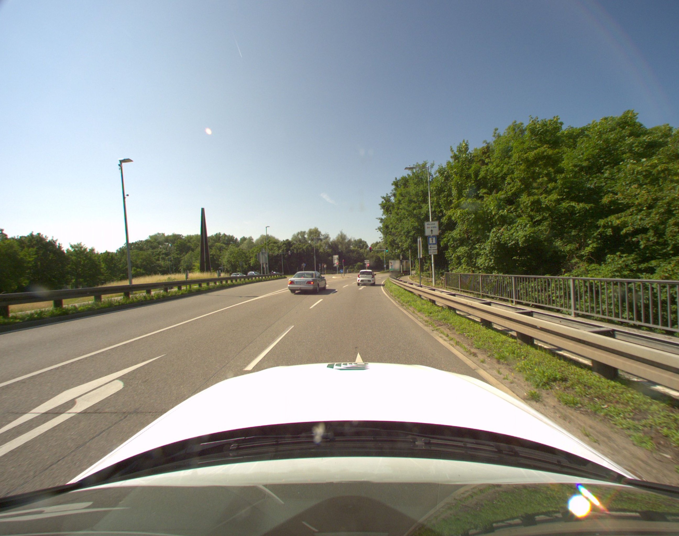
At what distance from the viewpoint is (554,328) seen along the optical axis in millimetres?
3293

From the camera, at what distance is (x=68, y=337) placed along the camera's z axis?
5960 mm

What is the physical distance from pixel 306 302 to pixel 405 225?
12.8m

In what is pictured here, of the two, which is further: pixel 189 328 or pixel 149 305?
pixel 149 305

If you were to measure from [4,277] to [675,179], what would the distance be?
259ft

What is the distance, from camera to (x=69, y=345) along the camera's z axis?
17.5 ft

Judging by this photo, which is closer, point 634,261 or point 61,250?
point 634,261

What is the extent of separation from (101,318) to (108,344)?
4028mm

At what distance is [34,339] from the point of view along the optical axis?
19.1 feet

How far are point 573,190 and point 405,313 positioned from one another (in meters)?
8.67

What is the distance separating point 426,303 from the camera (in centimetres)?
980

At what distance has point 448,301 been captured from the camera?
7206 mm

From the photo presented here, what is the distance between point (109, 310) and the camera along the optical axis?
9102 millimetres

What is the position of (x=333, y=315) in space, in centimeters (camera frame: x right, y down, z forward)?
(-37, 164, 858)

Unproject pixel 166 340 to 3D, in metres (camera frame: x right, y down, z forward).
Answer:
(-4.00, 1.64, 5.72)

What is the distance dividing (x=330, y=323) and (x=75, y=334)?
6347 mm

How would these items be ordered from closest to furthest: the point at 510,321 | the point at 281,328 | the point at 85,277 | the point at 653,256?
the point at 510,321 < the point at 281,328 < the point at 653,256 < the point at 85,277

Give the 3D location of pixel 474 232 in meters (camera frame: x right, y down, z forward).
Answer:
(6.44, -1.69, 12.62)

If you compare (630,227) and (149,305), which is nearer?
(630,227)

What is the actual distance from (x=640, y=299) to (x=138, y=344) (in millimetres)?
10098

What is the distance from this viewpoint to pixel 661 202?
646 centimetres

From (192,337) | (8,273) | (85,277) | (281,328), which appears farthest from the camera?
(85,277)

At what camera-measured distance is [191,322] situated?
25.2ft
